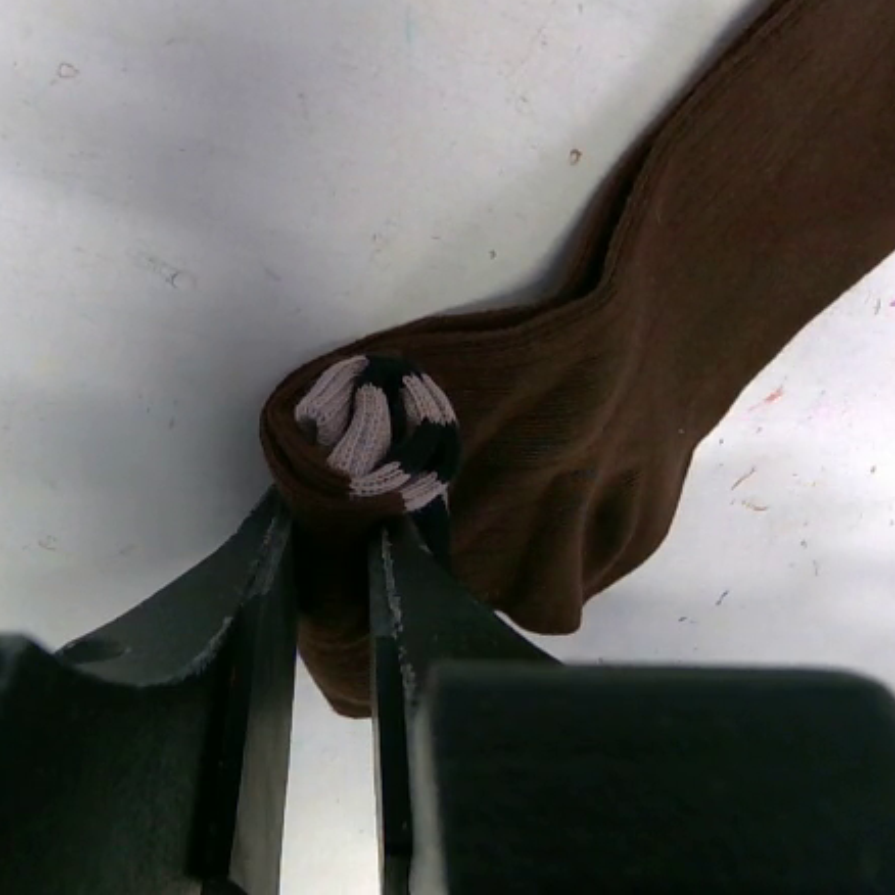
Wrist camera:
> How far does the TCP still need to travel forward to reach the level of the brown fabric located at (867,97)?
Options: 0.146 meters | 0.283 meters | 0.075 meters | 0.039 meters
0.075 meters
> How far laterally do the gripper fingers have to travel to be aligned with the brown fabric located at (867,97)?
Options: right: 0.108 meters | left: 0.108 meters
right: 0.108 meters
